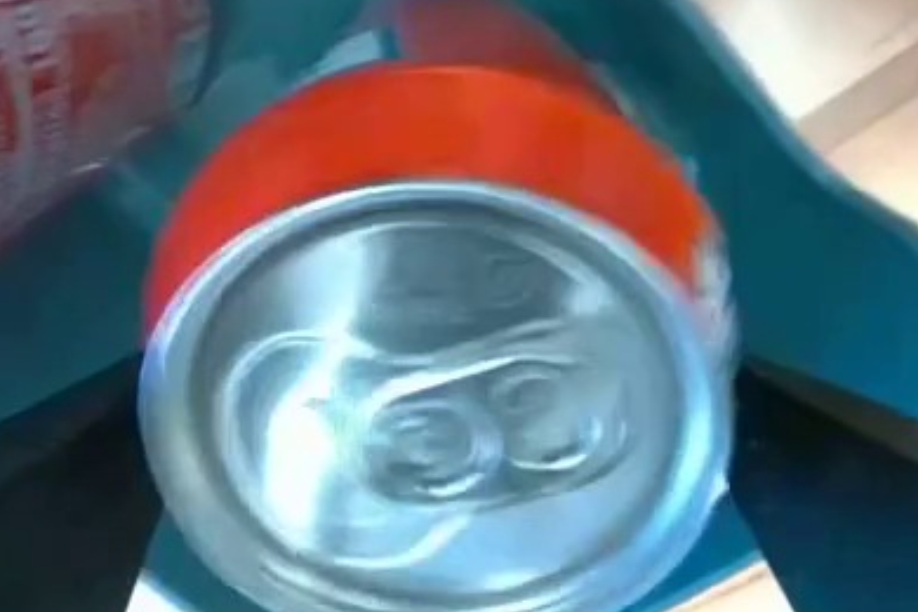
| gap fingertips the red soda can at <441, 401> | 3 centimeters. |
